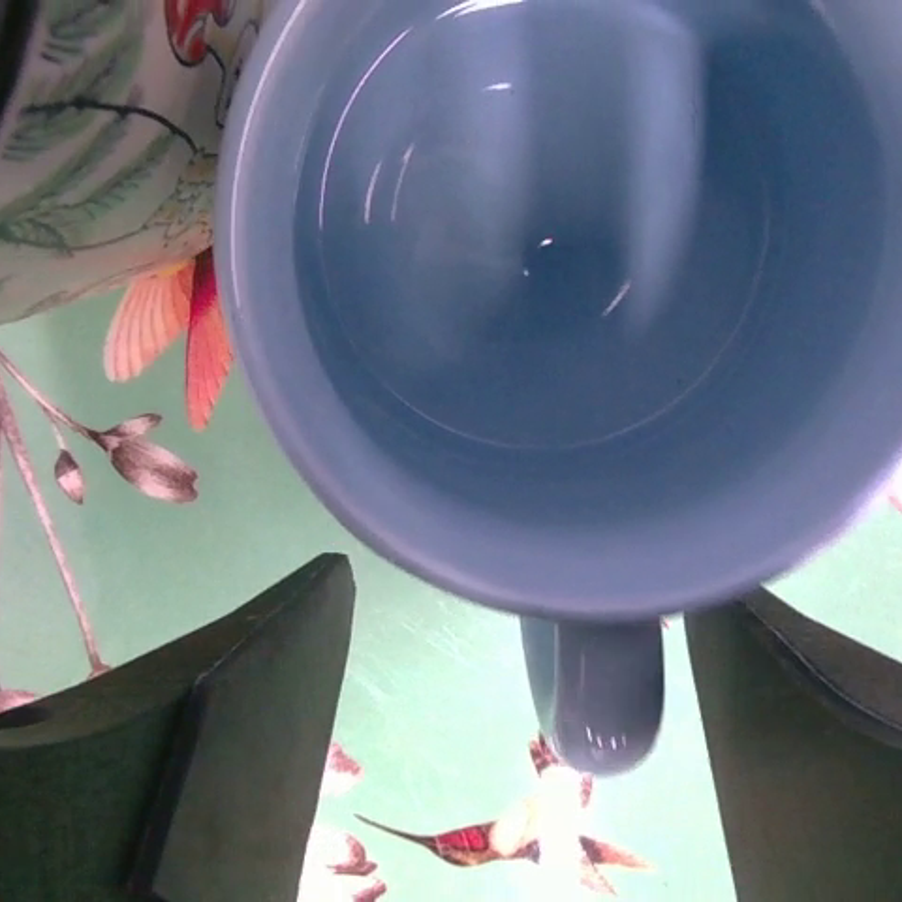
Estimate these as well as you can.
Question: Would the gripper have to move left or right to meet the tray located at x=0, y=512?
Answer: Measured against the claw, the tray located at x=0, y=512 lies left.

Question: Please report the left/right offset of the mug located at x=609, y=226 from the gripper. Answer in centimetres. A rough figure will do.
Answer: In the left-right direction, the mug located at x=609, y=226 is displaced from the claw by 2 centimetres to the right.

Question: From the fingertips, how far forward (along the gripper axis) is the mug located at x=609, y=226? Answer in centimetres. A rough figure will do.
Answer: For the fingertips to be even with the mug located at x=609, y=226, the arm must advance 6 centimetres.

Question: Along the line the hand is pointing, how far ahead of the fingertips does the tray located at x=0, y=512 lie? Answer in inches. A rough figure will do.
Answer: The gripper's remaining advance to be level with the tray located at x=0, y=512 is 1 inch.

